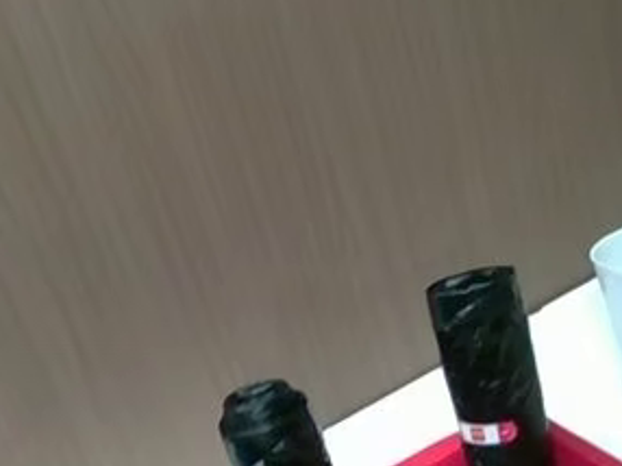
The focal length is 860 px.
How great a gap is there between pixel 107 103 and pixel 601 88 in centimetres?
40.6

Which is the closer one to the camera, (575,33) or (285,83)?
(285,83)

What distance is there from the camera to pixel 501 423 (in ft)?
1.359

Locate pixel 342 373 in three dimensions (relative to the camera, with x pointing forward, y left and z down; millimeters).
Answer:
(641, -23, 105)

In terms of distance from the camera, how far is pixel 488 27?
2.115ft

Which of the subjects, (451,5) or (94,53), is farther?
(451,5)

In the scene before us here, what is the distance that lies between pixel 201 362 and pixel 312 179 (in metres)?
0.147

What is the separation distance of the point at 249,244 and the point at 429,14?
8.32 inches

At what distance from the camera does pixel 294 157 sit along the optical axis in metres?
0.591

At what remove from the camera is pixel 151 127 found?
1.776 ft

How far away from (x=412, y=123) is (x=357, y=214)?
7.8 cm

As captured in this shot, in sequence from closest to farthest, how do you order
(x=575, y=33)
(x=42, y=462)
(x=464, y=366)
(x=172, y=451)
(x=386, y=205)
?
1. (x=464, y=366)
2. (x=42, y=462)
3. (x=172, y=451)
4. (x=386, y=205)
5. (x=575, y=33)

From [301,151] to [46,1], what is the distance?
0.191m

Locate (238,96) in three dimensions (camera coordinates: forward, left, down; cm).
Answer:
(56.4, 4.8, -8.9)

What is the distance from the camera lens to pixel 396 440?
1.991 feet

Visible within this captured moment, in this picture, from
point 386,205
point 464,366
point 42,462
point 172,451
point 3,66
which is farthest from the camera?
point 386,205

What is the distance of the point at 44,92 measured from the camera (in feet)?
1.666

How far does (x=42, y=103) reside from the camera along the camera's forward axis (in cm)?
50.8

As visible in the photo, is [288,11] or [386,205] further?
[386,205]

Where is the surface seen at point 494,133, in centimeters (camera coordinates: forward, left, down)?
(66.7, -14.2, -7.6)

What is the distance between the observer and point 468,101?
64.9cm

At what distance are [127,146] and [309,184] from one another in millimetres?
132

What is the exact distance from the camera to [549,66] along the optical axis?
2.222ft
